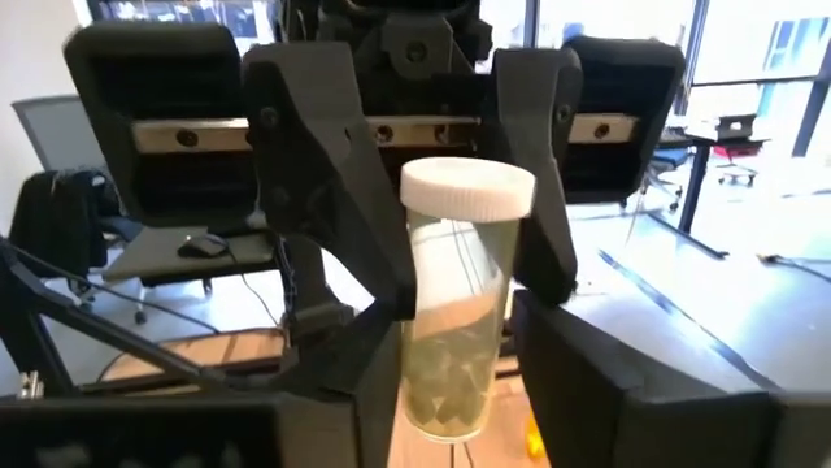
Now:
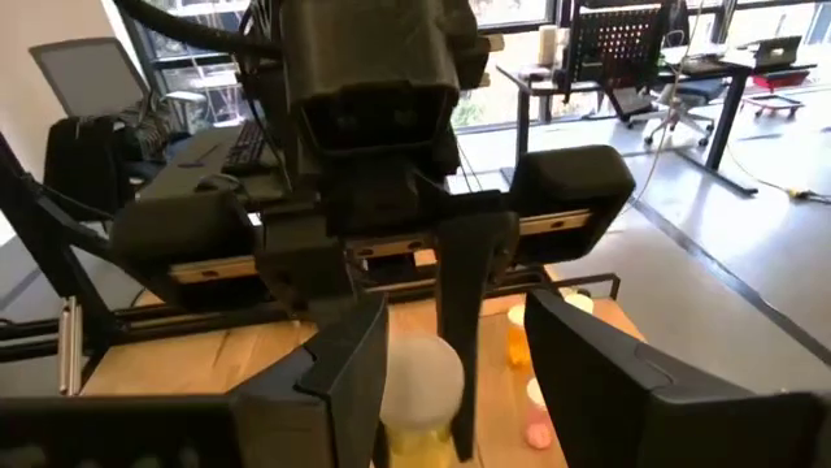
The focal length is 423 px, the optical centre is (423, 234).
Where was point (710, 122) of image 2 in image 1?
[679, 188]
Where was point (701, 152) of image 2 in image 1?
[672, 215]
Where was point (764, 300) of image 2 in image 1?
[747, 364]
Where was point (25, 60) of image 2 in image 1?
[6, 114]
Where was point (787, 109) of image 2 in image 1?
[746, 177]
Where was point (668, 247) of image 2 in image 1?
[647, 308]
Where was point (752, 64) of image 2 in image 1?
[714, 136]
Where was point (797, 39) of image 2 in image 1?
[753, 116]
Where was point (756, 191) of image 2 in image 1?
[727, 254]
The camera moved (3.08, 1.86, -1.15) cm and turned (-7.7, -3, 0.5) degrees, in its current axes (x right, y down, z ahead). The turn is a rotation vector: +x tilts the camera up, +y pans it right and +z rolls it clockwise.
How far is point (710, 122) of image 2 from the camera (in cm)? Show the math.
Same point in image 1: (679, 188)
Lens distortion: small
With the camera's turn undone = (679, 188) rotated by (7.7, 3, -0.5) degrees = (717, 124)
Shift in x = 717 - 710 = 7 px, too small to triangulate
Depth by eye ≈ 319.1 cm
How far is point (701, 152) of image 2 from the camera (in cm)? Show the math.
Same point in image 1: (672, 215)
Lens distortion: small
With the camera's turn undone = (672, 215) rotated by (7.7, 3, -0.5) degrees = (707, 153)
Shift in x = 707 - 701 = 6 px, too small to triangulate
Depth by eye ≈ 310.1 cm
